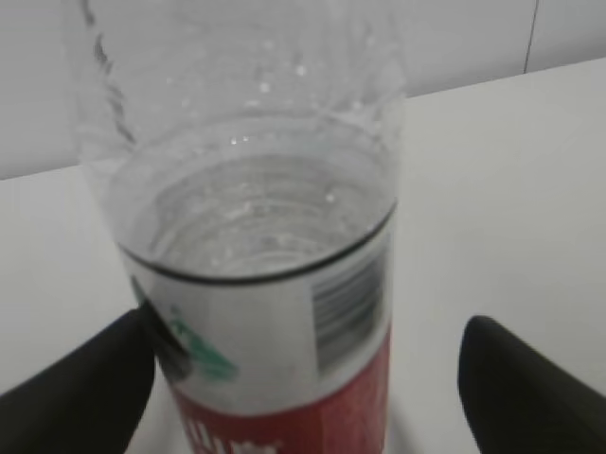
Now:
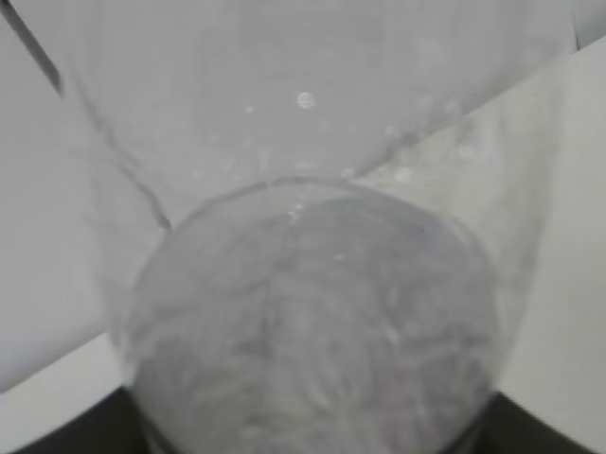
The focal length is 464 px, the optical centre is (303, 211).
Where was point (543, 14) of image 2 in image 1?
[509, 31]
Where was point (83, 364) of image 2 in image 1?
out of view
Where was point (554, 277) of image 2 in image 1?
[451, 231]
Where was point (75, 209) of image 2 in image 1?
[21, 38]
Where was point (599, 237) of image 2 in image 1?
[494, 213]
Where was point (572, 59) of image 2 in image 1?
[518, 79]
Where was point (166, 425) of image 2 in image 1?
on the gripper
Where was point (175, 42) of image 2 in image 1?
out of view
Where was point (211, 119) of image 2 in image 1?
[194, 0]
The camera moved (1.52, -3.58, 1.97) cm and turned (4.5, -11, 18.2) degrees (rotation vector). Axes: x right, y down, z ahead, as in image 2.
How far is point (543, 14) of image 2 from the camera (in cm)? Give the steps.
Same point in image 1: (509, 31)
Lens distortion: small
Corrected for the turn = (509, 31) rotated by (-4.5, 11, -18.2) degrees = (547, -16)
Parallax in y = -16 - 14 = -30 px
Pixels from centre = -16 - 211 = -227 px
Depth = (focal length · move down - pixels from centre · move ahead) / parallax = (464 · (-3.58) - (-227) · 1.97) / (-30) = (-1661.12 - (-447.19)) / (-30) = -1213.93 / (-30) = 40.5 cm
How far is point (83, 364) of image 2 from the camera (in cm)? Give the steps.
Same point in image 1: out of view, so can't triangulate
Depth ≈ 36.3 cm
